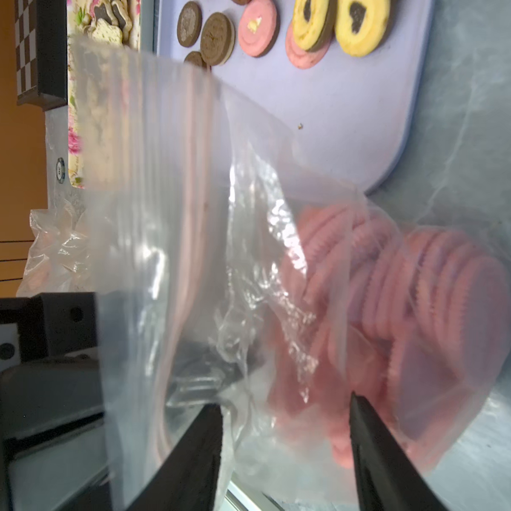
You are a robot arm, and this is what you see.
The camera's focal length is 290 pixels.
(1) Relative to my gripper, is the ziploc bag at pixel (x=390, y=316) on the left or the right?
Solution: right
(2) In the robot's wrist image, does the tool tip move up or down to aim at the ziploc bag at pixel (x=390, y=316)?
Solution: up
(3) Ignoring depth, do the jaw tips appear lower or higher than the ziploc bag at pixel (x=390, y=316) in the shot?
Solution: lower
